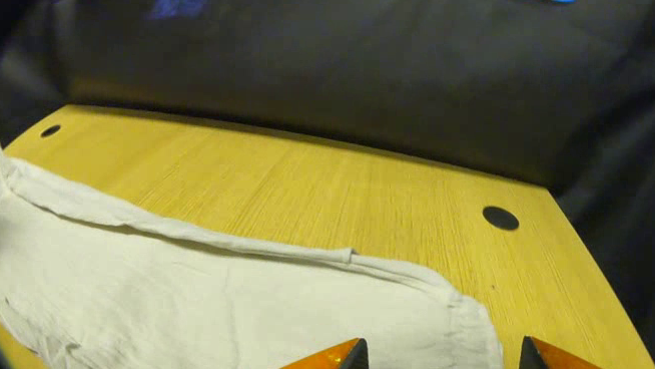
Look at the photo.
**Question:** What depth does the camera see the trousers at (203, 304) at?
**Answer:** 22.5 centimetres

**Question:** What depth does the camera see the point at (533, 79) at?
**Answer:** 38.8 centimetres

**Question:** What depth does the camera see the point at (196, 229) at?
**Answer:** 27.7 centimetres

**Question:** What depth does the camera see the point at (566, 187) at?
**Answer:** 47.9 centimetres

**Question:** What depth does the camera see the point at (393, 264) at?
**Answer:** 27.5 centimetres

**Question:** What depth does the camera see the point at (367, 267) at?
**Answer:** 27.2 centimetres

